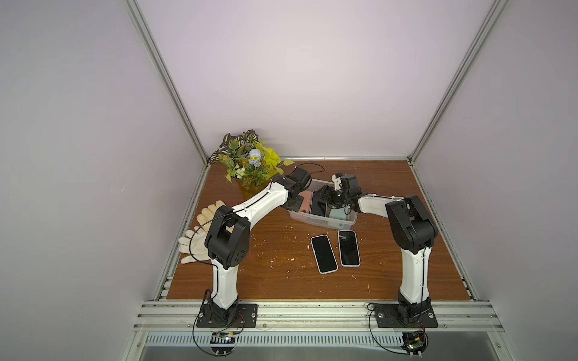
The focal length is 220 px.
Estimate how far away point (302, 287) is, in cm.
81.5
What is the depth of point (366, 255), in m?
0.886
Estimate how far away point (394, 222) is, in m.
0.572
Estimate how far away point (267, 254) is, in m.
0.896
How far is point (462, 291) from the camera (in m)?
0.812
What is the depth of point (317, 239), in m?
0.920
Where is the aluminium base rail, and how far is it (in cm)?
(341, 324), 74.1 cm
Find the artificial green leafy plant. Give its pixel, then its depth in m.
(250, 161), 0.870 m
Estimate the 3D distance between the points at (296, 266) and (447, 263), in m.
0.610
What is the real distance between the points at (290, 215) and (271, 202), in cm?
39.5
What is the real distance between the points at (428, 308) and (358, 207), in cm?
36.2
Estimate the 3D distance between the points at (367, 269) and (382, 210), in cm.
33.7
